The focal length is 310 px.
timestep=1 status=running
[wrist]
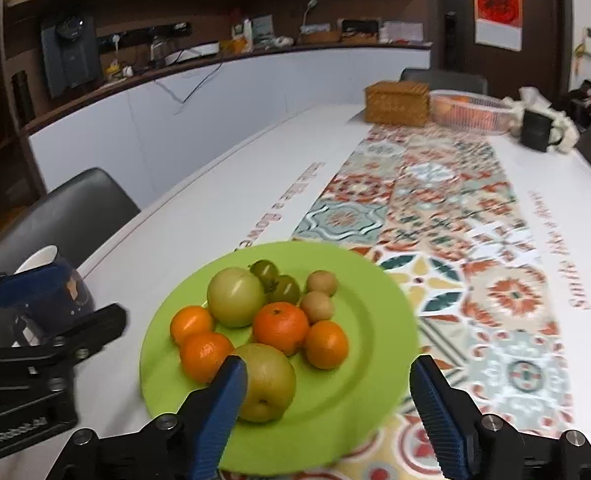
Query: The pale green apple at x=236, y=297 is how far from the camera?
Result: 232 millimeters
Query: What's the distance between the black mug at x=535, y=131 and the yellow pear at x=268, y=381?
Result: 781 millimeters
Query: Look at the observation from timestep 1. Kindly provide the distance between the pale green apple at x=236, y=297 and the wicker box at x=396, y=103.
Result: 671 millimeters
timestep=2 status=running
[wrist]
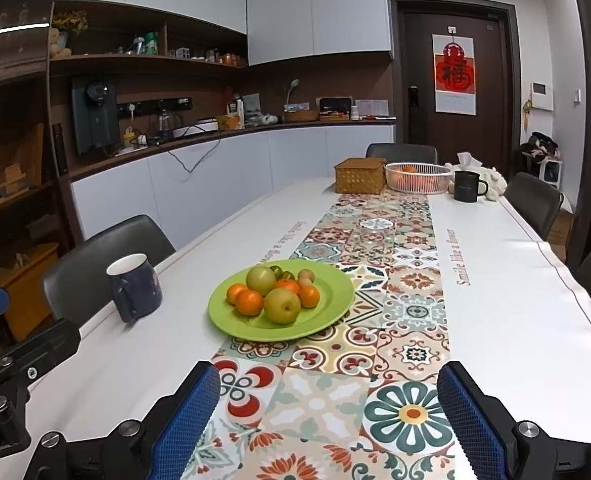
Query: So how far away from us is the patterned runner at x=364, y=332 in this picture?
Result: 380 millimeters
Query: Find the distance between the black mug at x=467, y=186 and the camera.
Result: 877 millimeters
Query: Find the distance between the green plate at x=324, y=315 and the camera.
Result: 403 millimeters
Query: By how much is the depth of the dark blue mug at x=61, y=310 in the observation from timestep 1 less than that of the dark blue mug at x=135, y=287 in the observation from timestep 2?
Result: 204 millimeters
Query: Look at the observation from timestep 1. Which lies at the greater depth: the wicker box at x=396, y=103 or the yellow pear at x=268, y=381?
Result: the wicker box
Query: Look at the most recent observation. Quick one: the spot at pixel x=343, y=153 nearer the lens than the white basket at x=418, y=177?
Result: no
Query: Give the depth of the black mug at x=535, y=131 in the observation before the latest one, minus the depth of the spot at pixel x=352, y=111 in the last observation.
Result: -1580 millimeters
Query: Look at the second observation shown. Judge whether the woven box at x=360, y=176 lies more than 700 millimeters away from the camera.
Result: yes
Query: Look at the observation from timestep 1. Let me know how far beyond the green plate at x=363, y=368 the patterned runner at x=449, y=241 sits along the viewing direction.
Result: 119 millimeters
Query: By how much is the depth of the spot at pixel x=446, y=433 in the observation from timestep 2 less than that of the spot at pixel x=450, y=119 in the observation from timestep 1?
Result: 479 millimeters
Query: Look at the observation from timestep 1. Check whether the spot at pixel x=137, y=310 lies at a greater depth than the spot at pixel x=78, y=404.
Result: yes
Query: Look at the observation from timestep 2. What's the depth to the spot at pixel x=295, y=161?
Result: 2202 millimeters
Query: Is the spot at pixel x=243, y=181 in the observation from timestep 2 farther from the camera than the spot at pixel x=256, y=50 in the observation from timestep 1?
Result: yes
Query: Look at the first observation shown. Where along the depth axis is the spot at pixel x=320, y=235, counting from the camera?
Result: 353 millimeters
